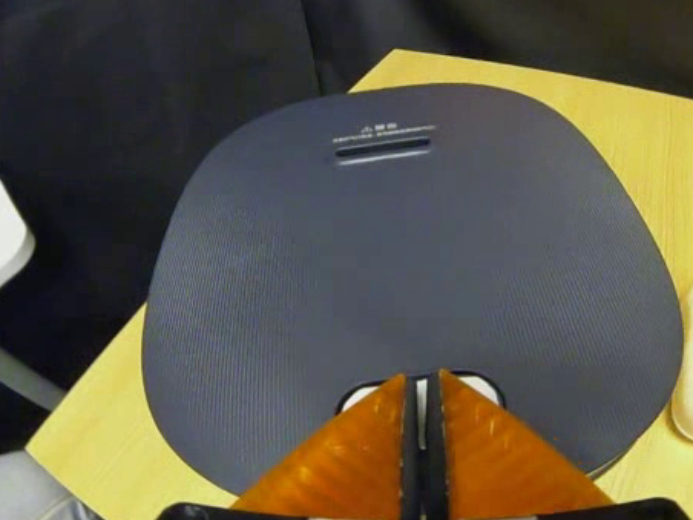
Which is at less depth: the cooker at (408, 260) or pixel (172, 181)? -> the cooker at (408, 260)
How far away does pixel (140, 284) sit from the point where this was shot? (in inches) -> around 40.2 inches
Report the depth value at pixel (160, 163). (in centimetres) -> around 85.1 centimetres
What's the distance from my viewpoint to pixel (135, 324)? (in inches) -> around 15.5 inches
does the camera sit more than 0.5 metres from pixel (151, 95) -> yes
